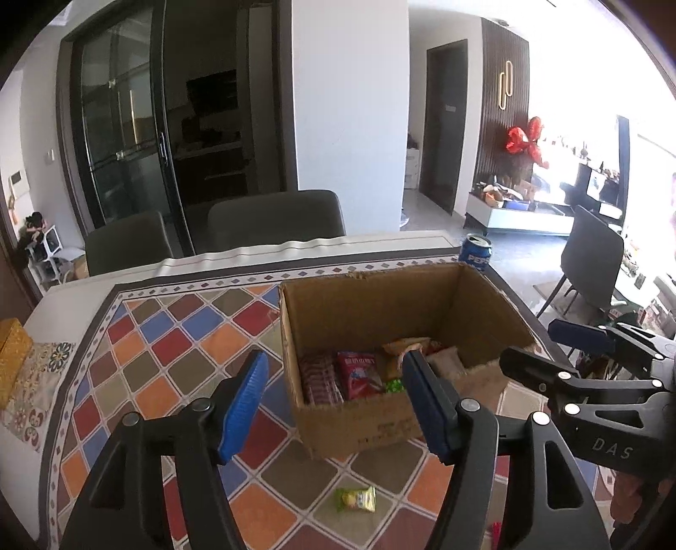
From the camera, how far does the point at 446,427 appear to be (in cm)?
7.1

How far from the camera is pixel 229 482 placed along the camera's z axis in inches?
8.70

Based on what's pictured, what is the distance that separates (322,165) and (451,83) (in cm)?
232.8

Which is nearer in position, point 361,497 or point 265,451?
point 361,497

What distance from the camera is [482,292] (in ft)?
0.903

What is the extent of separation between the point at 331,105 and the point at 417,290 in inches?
45.81

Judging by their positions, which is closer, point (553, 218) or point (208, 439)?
point (208, 439)

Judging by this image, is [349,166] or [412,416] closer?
[412,416]

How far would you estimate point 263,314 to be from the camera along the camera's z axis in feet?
1.466

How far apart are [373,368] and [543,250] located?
2.881 m

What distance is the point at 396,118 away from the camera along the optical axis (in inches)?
44.23

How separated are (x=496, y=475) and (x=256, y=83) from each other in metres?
1.689

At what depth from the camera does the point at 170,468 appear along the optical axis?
219 millimetres

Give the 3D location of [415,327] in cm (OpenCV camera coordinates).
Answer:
(11.3, 5.5, 34.8)

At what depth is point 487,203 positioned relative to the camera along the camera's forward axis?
1948 mm

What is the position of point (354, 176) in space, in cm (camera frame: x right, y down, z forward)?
(10.6, -59.8, 130.1)

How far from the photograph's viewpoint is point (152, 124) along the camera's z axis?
97.0 centimetres
